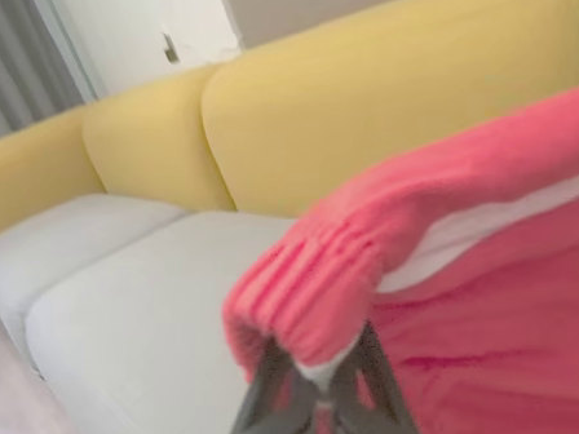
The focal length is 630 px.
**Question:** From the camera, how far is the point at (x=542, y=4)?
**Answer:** 0.78 m

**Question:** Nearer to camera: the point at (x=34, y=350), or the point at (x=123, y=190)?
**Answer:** the point at (x=34, y=350)

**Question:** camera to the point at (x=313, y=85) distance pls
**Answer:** 1.21 m

